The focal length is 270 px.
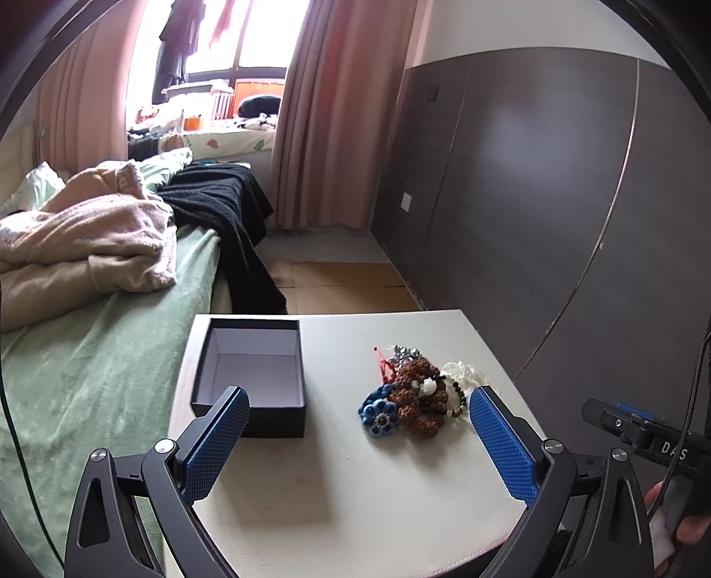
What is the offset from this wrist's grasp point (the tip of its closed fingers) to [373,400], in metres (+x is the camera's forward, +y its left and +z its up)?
(0.145, -0.017, -0.061)

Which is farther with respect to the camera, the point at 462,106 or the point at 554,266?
the point at 462,106

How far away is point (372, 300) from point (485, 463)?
97.8 cm

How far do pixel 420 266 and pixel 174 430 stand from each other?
3.772 ft

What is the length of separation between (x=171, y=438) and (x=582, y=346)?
0.761 m

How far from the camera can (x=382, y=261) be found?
59.03 inches

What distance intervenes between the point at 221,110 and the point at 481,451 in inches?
97.98

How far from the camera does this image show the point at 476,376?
334 mm

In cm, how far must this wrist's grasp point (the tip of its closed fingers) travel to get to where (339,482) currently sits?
14.5

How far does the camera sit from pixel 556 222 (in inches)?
21.07

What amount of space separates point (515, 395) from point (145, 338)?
50.8cm

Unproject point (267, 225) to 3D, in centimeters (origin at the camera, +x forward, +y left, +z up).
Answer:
(151.2, 53.8, 49.8)

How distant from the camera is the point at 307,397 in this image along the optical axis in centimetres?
28.1

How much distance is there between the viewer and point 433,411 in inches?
10.75

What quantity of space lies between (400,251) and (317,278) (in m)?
0.458

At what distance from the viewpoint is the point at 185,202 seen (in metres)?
0.550

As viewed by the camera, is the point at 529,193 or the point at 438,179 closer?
the point at 529,193

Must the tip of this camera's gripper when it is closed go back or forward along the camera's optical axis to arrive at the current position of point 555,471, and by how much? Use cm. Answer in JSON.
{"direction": "back", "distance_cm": 8.1}

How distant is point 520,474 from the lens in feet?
0.198

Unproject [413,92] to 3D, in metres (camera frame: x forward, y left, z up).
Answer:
(1.111, -0.299, 1.164)

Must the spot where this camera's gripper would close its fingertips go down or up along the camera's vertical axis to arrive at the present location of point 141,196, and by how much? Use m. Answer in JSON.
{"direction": "up", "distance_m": 0.287}

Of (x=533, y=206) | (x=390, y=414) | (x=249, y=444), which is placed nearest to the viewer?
(x=249, y=444)

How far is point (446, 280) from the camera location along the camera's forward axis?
1025mm

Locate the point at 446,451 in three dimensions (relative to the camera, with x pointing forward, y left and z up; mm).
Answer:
(249, -93, -150)

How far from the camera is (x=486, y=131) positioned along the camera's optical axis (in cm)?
71.8

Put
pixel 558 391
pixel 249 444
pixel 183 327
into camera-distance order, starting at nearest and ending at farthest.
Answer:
pixel 249 444, pixel 183 327, pixel 558 391

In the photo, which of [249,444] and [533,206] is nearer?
[249,444]
